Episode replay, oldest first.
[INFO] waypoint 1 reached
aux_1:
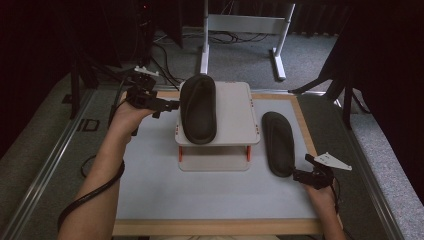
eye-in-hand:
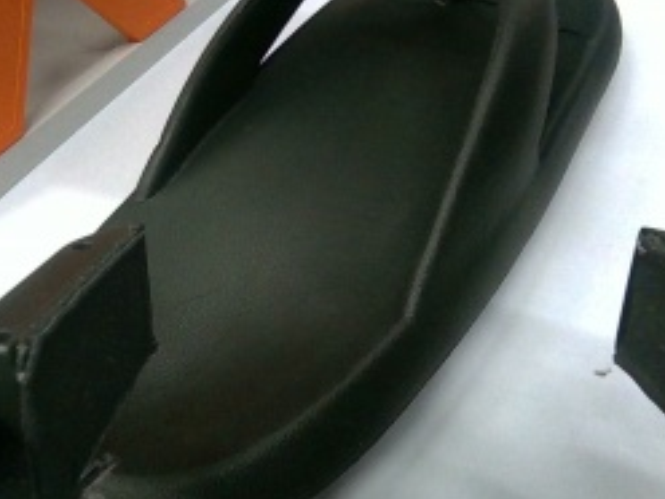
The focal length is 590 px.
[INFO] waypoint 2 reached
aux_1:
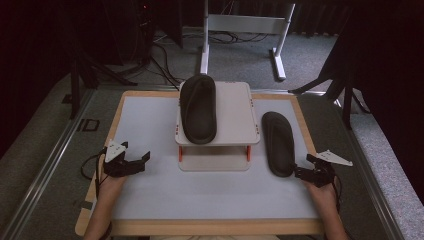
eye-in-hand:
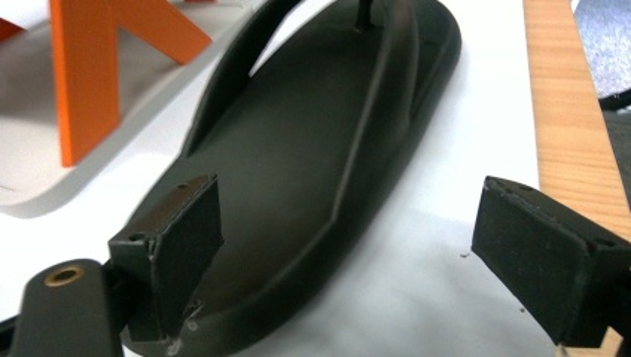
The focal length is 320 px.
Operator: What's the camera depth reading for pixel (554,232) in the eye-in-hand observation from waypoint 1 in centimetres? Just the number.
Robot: 17.3
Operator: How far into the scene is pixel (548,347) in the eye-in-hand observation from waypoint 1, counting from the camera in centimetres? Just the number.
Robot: 14.7
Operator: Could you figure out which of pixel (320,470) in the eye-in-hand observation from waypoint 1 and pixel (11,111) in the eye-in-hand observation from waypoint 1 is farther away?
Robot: pixel (11,111) in the eye-in-hand observation from waypoint 1
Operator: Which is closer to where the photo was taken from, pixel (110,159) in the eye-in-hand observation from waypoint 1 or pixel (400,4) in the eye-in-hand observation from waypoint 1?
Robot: pixel (110,159) in the eye-in-hand observation from waypoint 1
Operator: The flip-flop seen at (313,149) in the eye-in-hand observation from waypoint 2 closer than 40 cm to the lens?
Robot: Yes.
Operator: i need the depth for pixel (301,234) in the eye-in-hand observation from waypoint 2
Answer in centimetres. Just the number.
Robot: 12.2
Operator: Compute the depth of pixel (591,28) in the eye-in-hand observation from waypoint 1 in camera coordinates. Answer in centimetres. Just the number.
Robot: 20.9
